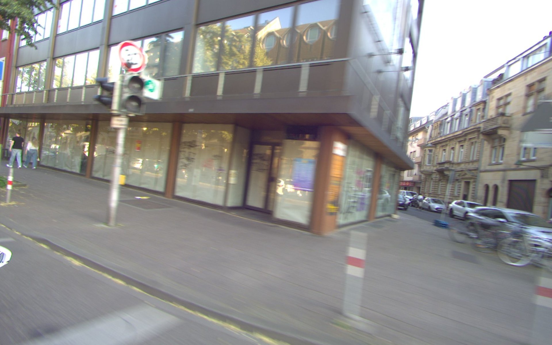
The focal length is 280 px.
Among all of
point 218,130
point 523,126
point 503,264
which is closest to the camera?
point 523,126

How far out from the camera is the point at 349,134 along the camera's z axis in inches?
321

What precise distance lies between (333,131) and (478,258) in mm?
5150

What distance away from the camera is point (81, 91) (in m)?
14.7

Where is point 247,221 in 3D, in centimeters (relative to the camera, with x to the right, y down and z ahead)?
(-86, 115, 828)

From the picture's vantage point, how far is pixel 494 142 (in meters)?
28.2

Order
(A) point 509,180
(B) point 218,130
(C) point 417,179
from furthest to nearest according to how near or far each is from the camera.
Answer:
(C) point 417,179, (A) point 509,180, (B) point 218,130

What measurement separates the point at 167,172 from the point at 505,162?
29.2 meters

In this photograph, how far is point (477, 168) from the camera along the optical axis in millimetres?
29787

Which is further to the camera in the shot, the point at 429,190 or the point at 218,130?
the point at 429,190

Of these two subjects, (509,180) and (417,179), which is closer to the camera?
(509,180)

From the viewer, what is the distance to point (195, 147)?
1001 centimetres

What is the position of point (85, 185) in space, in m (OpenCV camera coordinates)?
(-7.84, 0.22, 11.58)

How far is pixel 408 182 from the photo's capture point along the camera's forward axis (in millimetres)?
48710

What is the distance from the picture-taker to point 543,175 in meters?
21.4

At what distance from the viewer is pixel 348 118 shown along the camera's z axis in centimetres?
622

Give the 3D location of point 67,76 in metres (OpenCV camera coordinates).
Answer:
(-11.58, -5.54, 15.67)

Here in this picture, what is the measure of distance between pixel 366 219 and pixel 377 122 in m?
4.85

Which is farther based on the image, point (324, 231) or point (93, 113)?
point (93, 113)

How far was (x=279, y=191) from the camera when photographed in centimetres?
813

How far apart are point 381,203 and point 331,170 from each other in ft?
22.4

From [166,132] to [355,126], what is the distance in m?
7.37

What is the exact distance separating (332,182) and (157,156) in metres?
7.21
